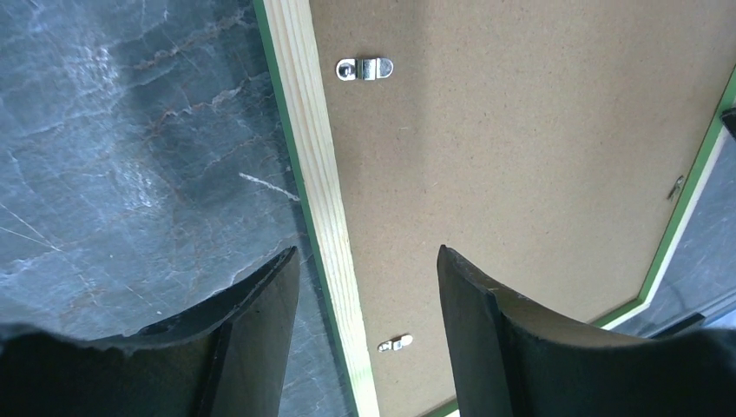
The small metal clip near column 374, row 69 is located 8 centimeters from the end effector's fingertips.
